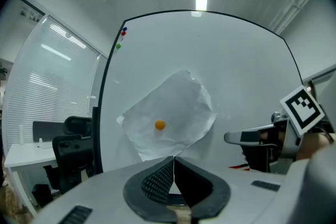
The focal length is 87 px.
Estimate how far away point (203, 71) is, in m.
0.275
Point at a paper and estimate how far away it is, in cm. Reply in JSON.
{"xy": [173, 110], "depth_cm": 26.5}
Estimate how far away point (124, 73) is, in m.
0.301
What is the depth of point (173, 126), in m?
0.264
